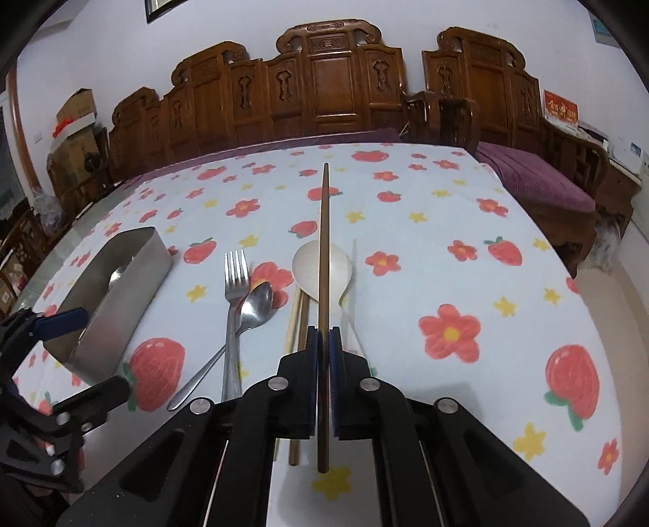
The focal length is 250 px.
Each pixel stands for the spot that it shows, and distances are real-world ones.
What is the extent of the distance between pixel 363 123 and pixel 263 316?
1146 millimetres

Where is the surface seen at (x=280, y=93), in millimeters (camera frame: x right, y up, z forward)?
(-215, 910, 1012)

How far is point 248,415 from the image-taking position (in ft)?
0.21

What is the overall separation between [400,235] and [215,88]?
1.41 m

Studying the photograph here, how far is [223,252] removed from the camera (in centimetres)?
29.2

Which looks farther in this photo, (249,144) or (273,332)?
(249,144)

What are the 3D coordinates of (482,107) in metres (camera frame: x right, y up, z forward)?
(0.797, 0.831, 0.852)

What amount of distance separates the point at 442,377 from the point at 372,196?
0.27m

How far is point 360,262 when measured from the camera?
0.823 ft

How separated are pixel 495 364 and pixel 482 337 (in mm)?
26

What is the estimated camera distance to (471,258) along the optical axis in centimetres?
23.6

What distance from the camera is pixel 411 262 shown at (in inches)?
9.51

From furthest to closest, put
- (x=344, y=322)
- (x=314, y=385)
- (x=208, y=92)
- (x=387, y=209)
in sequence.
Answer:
(x=208, y=92)
(x=387, y=209)
(x=344, y=322)
(x=314, y=385)

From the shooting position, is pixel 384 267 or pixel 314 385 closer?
pixel 314 385

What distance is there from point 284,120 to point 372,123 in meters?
0.44

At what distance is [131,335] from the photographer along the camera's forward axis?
8.20 inches

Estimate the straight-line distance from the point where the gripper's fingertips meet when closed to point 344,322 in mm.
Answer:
73

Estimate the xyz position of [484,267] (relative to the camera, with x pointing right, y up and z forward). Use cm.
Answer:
(16.9, 0.6, 22.4)

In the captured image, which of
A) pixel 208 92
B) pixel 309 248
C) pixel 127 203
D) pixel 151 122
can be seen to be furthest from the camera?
pixel 151 122

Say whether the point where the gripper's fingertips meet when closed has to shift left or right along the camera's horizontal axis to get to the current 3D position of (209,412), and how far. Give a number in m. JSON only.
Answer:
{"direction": "left", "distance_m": 0.035}

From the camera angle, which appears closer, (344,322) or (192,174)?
(344,322)

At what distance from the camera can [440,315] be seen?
193mm

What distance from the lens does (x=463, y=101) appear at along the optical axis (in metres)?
0.52

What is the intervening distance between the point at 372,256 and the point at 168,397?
0.24 meters

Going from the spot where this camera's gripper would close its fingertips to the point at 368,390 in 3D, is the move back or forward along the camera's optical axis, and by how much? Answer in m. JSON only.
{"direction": "back", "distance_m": 0.054}

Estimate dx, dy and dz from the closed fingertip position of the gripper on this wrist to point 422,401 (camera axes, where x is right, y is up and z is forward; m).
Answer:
(0.067, -0.051, 0.016)

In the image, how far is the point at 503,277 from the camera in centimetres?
20.9
